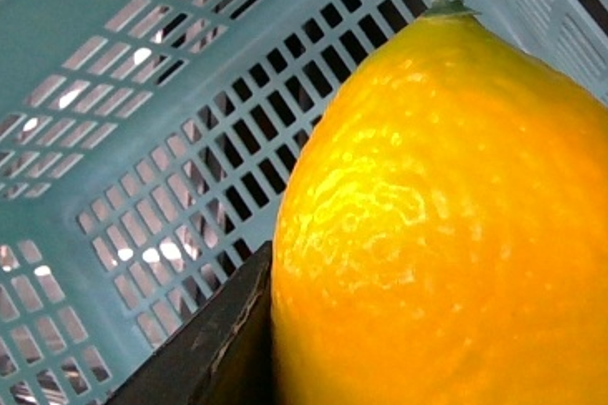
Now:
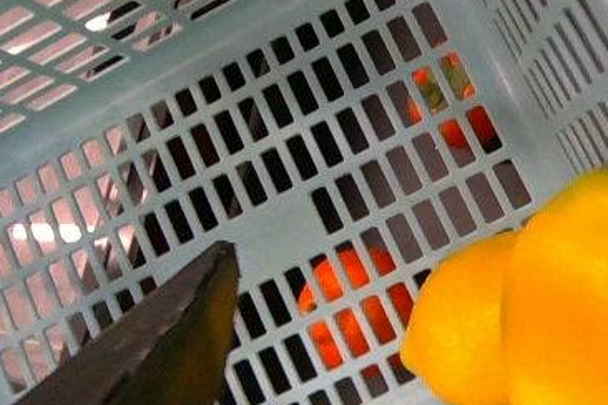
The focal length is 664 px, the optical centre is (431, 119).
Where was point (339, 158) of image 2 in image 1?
hidden
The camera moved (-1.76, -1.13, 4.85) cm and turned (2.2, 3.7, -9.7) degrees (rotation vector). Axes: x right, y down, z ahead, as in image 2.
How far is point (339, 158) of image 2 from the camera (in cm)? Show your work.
In image 1: hidden, so can't triangulate
Estimated depth ≈ 33.9 cm
